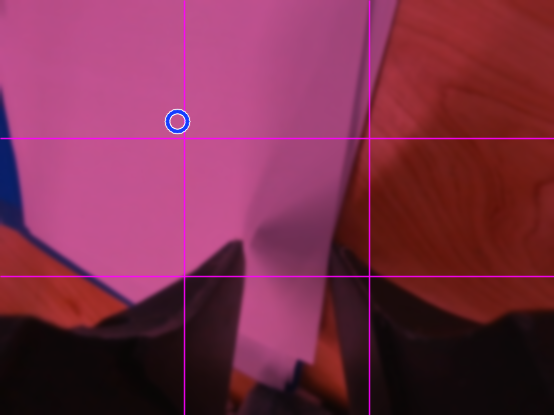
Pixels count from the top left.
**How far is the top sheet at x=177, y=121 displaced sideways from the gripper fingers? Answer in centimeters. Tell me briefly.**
Maybe 5.0 centimeters to the left.

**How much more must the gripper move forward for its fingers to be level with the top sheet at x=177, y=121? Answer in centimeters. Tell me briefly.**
Looks like 5.5 centimeters.

